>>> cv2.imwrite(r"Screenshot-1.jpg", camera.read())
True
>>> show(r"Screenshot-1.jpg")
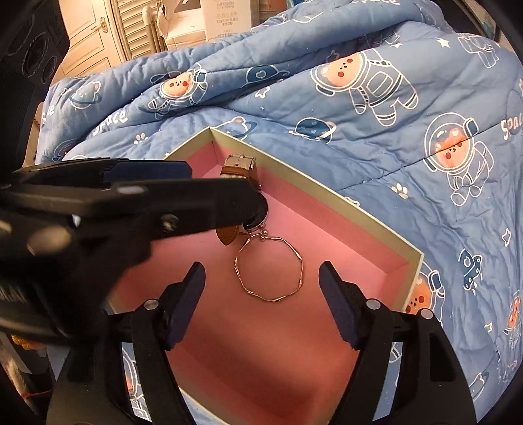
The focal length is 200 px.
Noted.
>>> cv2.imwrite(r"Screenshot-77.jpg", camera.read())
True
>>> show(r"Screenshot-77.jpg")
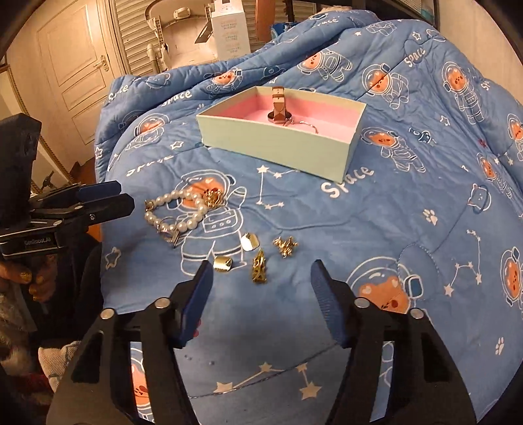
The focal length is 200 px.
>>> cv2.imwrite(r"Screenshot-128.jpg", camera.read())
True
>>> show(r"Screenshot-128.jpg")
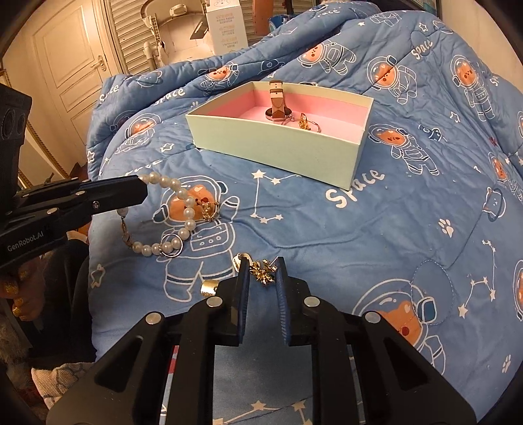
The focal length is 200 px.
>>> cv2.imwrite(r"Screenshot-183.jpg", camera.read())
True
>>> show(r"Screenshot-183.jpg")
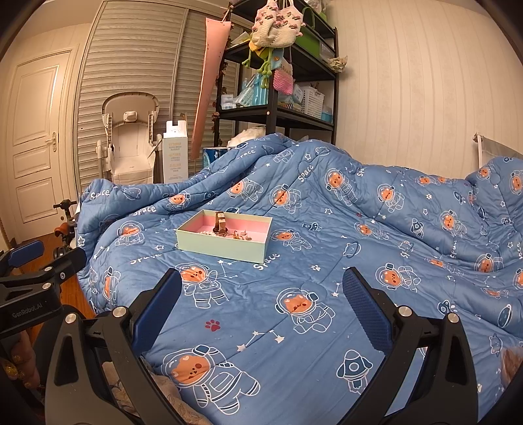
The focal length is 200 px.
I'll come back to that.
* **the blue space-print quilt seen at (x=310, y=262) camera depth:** 418 millimeters
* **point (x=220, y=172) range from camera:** 660 millimeters
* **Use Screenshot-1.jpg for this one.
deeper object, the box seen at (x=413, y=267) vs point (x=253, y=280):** point (x=253, y=280)
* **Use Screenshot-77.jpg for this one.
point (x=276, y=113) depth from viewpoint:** 280 millimeters
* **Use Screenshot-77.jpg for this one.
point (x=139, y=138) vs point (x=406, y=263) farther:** point (x=139, y=138)
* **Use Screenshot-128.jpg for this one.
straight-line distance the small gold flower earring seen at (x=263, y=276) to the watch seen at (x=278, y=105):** 214 millimeters
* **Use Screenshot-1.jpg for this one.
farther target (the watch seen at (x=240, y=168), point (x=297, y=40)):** point (x=297, y=40)
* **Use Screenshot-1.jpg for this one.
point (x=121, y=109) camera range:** 205 millimeters
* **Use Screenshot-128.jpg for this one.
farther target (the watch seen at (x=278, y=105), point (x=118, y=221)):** the watch seen at (x=278, y=105)
